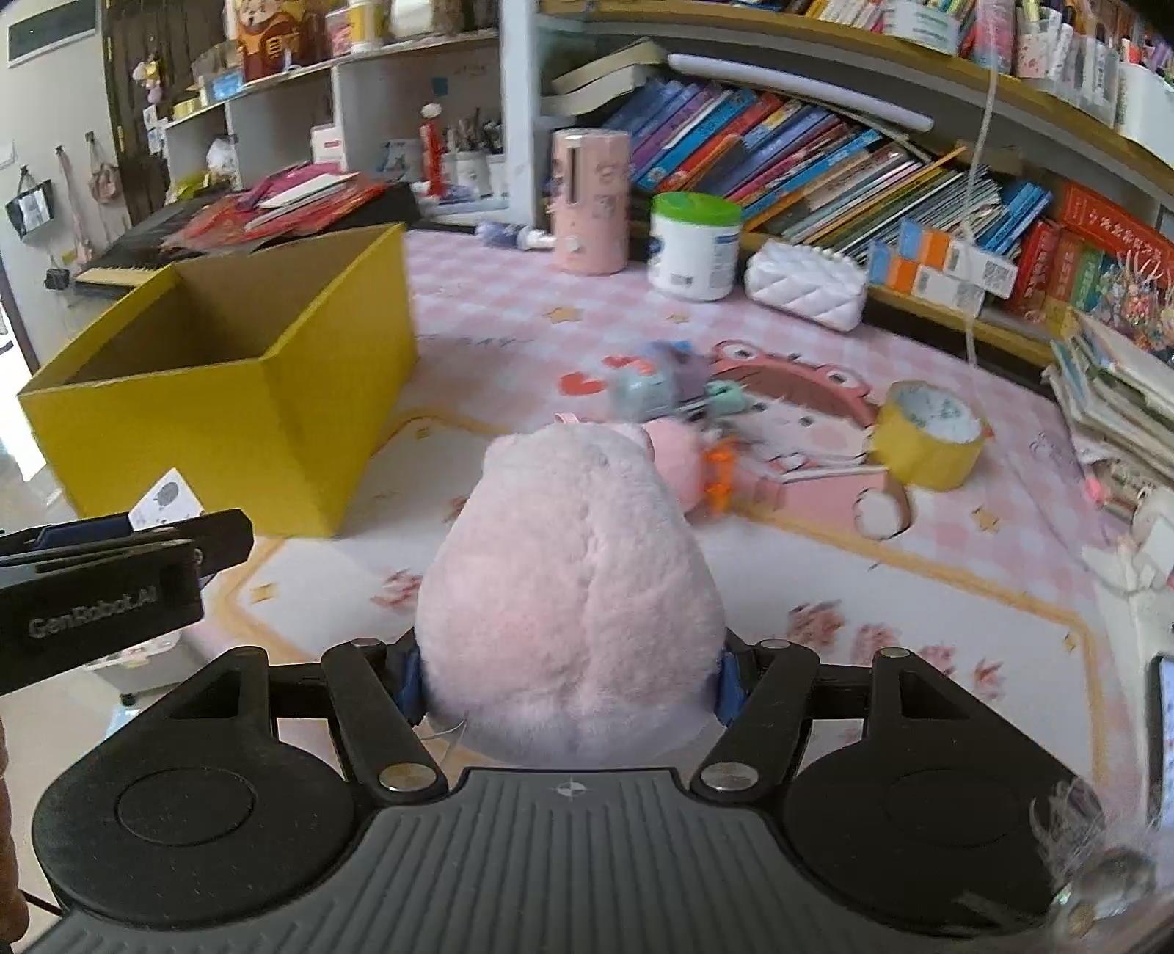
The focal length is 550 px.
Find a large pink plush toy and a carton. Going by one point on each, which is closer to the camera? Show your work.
Large pink plush toy: at (569, 588), depth ≈ 9.7 cm
Carton: at (243, 390), depth ≈ 22.0 cm
Depths: 9.7 < 22.0
Closer to the camera: large pink plush toy
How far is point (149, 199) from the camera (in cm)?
156.8
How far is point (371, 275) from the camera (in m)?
0.324
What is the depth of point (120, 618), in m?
0.084
